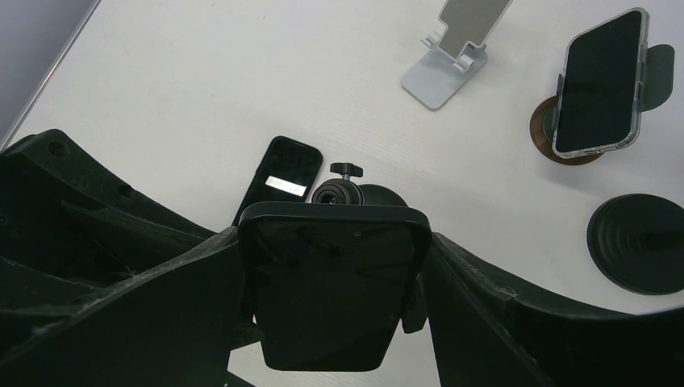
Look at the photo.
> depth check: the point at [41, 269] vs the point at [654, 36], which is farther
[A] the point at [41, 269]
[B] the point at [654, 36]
B
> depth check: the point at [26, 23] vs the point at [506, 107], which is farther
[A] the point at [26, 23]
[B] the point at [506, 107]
A
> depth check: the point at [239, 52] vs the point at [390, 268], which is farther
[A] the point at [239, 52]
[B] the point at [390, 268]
A
